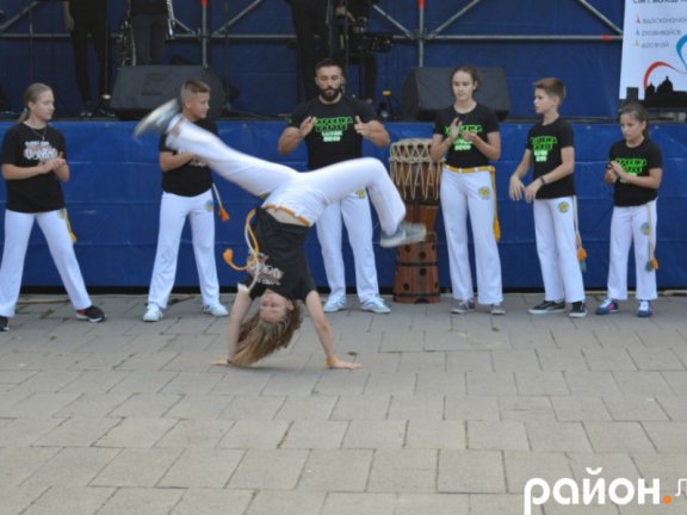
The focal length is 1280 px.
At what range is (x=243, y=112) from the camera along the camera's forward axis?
13131 millimetres

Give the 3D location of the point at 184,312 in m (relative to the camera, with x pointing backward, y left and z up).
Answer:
(-10.50, 1.31, -0.46)

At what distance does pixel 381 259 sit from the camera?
11.2 metres

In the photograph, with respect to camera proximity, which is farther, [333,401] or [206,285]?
[206,285]

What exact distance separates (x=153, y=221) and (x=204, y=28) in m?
2.95

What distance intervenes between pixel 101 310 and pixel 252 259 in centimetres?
296

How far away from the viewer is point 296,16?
12.1 meters

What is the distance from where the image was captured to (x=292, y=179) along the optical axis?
25.7 ft

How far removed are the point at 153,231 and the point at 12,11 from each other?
394cm

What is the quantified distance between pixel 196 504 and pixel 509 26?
8956 mm

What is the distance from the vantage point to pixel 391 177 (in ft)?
35.4

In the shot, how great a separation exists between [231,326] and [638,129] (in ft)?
12.3

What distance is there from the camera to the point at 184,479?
565 centimetres

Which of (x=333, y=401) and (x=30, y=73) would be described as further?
(x=30, y=73)

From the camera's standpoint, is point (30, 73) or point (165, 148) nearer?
point (165, 148)

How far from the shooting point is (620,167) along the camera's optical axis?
983cm

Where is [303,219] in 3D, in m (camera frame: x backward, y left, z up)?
(-7.84, 0.25, 0.23)

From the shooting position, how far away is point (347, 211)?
34.2 ft

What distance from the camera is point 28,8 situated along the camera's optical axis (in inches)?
529

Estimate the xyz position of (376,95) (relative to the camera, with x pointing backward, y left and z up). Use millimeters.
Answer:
(-13153, -338, 1667)

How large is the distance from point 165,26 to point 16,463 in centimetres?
727

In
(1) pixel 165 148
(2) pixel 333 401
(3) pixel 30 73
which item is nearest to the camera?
(2) pixel 333 401

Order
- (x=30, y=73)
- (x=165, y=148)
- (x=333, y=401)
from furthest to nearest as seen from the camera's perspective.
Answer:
(x=30, y=73) > (x=165, y=148) > (x=333, y=401)
